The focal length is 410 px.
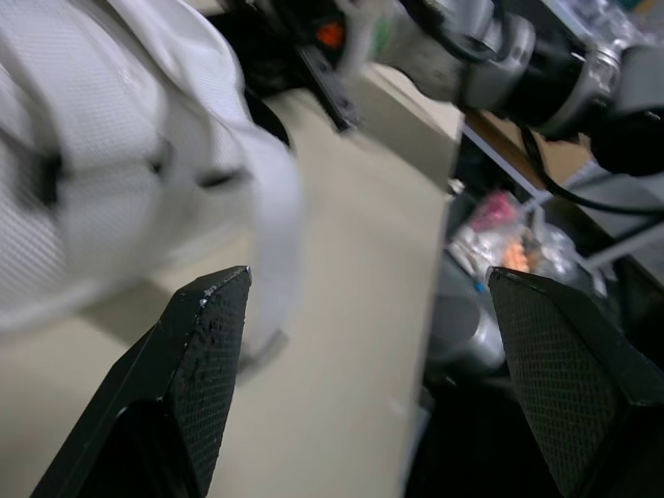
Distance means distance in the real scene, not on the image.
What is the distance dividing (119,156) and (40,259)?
1.44 inches

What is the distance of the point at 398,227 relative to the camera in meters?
0.26

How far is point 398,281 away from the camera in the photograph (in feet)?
0.77

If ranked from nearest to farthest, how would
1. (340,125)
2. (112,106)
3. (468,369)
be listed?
(112,106) → (340,125) → (468,369)

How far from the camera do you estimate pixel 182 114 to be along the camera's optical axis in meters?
0.12

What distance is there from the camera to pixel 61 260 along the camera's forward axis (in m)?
0.12

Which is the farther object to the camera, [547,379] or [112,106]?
[112,106]

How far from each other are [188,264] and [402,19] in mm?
187

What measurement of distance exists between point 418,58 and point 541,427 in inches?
9.76

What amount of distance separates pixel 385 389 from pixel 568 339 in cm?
13.6

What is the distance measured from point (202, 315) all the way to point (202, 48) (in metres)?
0.11

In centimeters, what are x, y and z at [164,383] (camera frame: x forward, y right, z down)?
(5.9, -2.5, 2.0)

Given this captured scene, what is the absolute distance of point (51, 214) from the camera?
10.6 cm

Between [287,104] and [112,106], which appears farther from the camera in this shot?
[287,104]

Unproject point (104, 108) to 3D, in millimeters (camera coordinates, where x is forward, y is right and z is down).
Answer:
(104, -59, -36)

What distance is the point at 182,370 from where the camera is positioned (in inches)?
2.47

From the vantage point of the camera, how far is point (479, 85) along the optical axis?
27.0 cm

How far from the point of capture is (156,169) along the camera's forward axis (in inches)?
4.78

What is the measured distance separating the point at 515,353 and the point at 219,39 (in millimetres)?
141

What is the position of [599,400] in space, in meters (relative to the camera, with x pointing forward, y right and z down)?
(0.063, 0.041, 0.024)

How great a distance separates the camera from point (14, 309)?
12.3 centimetres

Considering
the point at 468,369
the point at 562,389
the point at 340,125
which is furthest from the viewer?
the point at 468,369

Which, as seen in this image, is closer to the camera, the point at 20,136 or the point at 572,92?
the point at 20,136
